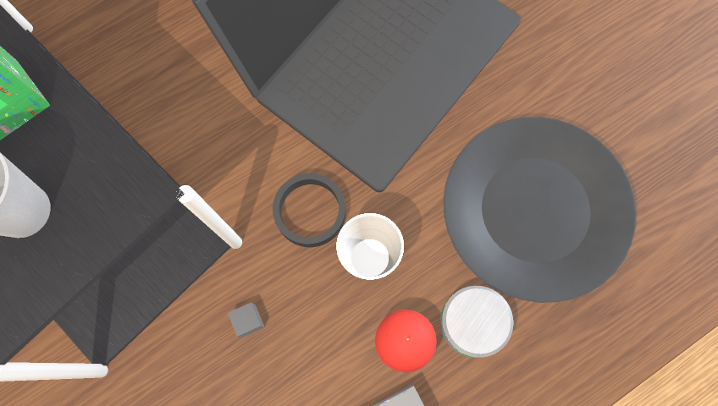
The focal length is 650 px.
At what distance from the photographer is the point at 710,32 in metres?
0.898

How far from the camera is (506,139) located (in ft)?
2.784

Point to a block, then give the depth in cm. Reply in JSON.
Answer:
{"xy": [245, 320], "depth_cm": 77.8}

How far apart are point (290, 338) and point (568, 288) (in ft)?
1.146

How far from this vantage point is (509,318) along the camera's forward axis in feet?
2.526

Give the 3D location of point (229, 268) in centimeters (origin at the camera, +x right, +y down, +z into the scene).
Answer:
(-16.6, 8.4, 82.4)

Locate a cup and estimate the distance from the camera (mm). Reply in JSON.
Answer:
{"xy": [370, 246], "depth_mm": 825}

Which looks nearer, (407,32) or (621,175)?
(621,175)

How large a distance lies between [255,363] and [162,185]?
0.293 metres

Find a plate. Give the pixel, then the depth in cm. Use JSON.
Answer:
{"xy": [539, 210], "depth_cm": 83.4}

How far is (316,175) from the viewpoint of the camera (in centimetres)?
82.9

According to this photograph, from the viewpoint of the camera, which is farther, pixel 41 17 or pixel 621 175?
pixel 41 17

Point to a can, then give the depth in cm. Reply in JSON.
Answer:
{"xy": [477, 321], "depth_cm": 77.0}

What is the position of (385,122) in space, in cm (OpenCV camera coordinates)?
(3.5, -10.8, 85.8)

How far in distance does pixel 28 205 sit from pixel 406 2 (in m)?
0.570

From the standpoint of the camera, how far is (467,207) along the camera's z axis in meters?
0.830

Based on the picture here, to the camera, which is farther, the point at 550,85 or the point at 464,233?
the point at 550,85

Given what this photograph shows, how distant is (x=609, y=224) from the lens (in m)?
0.821

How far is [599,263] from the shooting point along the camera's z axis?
806 millimetres

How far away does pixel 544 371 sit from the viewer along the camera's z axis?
2.586 feet

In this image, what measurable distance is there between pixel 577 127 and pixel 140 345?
2.043ft
